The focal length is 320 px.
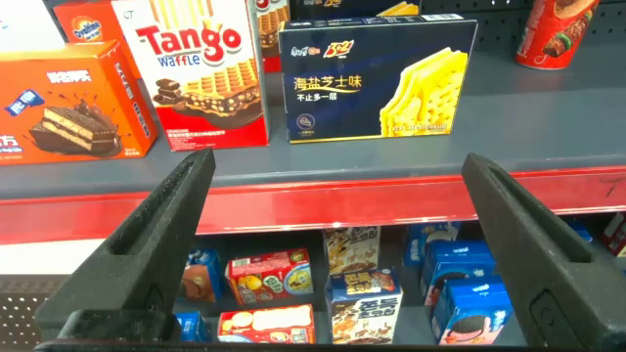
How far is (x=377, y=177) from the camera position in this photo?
0.886 ft

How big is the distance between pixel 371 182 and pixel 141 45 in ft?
0.679

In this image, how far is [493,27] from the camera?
19.40 inches

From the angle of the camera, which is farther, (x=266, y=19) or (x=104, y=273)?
(x=266, y=19)

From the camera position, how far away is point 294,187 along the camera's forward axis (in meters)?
0.270

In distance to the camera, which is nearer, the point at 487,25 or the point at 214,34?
the point at 214,34

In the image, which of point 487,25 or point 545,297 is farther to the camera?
point 487,25

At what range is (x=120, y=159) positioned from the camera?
0.984 ft

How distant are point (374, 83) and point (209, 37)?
0.135 metres

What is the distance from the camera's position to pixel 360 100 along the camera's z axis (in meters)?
0.280

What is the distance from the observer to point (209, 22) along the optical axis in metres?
0.232

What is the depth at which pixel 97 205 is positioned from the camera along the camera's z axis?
0.912 ft

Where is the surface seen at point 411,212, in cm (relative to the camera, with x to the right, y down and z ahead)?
(8.7, 2.8, 28.2)

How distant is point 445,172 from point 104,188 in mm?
292

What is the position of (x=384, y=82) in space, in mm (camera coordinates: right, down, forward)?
(61, -83, 271)

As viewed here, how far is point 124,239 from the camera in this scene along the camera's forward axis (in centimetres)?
8.7

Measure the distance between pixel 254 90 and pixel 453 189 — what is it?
7.29 inches
